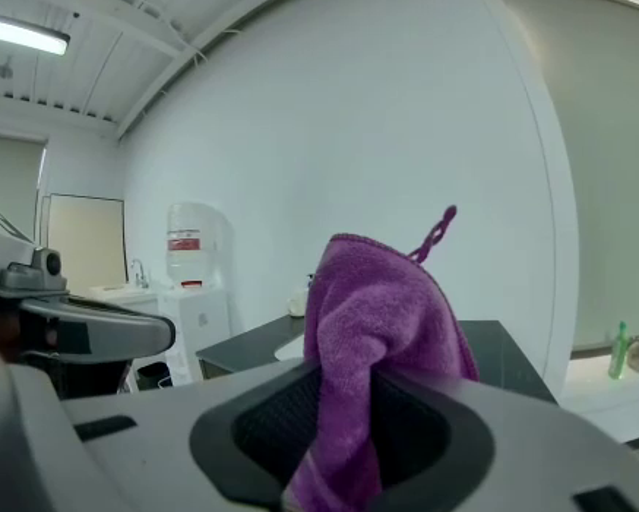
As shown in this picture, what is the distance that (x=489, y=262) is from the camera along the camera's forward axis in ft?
2.059

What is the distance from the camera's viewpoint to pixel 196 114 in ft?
4.785

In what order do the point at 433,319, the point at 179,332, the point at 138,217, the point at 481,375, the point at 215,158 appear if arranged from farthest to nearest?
1. the point at 138,217
2. the point at 215,158
3. the point at 179,332
4. the point at 481,375
5. the point at 433,319

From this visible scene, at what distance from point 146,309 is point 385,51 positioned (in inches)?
85.96

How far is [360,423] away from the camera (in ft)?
0.303

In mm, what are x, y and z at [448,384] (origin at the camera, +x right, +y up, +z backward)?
(48, -49, -69)

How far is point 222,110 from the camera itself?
4.242ft

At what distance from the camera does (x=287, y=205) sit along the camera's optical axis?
1023 millimetres

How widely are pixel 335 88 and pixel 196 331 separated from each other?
1409 millimetres

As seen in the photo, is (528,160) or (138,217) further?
(138,217)

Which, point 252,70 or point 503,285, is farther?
point 252,70

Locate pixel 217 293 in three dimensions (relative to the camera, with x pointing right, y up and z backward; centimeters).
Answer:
(-58.4, -21.2, -120.7)

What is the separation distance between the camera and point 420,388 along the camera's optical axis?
0.069 meters

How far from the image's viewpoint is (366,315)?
3.85 inches

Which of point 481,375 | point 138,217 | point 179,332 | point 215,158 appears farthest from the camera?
point 138,217

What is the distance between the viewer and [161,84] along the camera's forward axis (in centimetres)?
171.4

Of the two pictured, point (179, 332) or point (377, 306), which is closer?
point (377, 306)

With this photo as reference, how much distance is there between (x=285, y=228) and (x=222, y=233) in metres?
0.472

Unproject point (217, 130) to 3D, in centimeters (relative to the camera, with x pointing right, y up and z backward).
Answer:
(-70.1, 83.1, -131.2)

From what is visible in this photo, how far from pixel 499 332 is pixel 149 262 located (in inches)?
98.65

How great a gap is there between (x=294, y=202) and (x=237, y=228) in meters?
0.401

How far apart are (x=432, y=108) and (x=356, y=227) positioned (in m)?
0.562

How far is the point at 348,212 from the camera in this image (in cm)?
87.3
